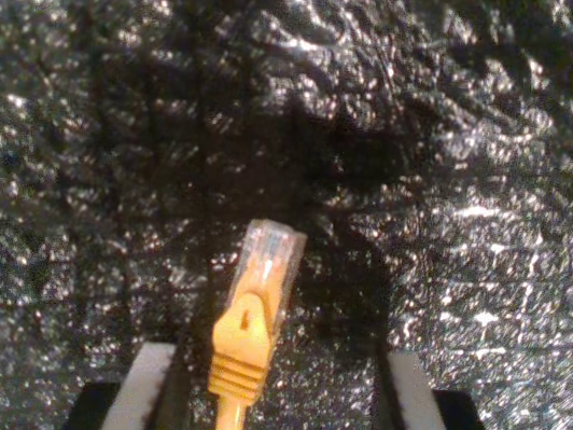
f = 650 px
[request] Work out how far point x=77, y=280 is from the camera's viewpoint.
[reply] That's 139 mm.
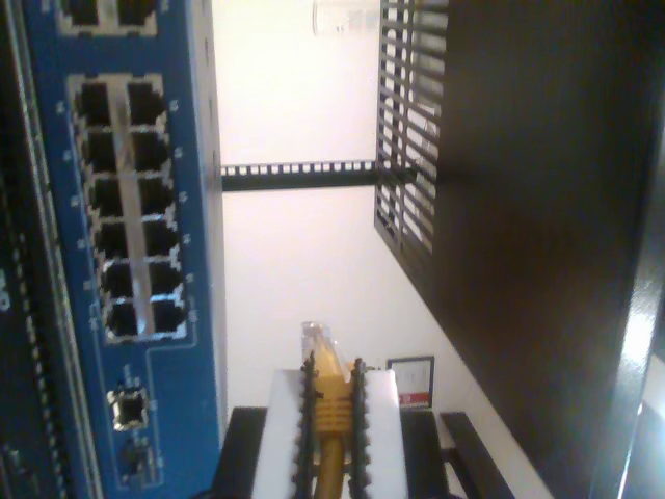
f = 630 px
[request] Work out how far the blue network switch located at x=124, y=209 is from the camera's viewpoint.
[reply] That's 197 mm.
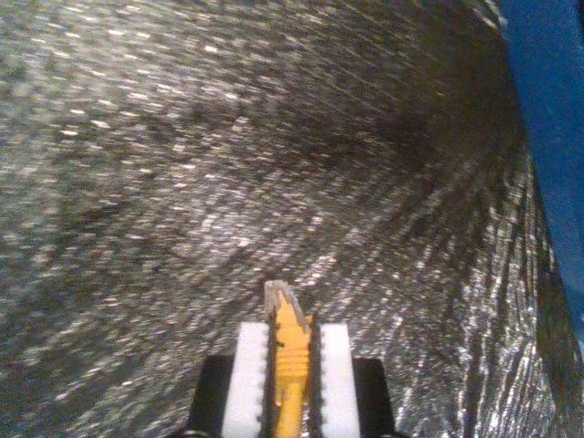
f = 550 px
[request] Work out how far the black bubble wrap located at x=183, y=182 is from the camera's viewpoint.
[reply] That's 250 mm.
